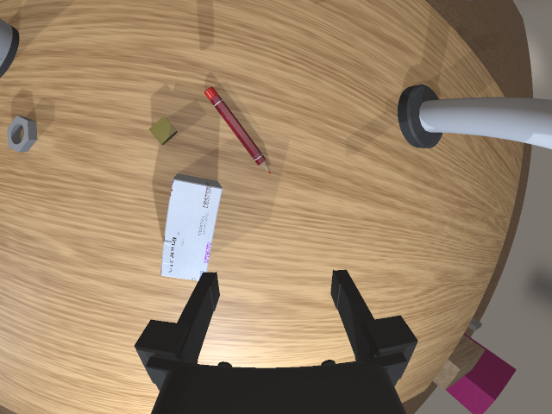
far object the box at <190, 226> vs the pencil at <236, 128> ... the pencil
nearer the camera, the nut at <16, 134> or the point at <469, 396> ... the nut at <16, 134>
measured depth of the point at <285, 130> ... 23.6 centimeters
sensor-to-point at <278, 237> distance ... 26.0 centimeters
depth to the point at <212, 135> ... 21.5 centimeters
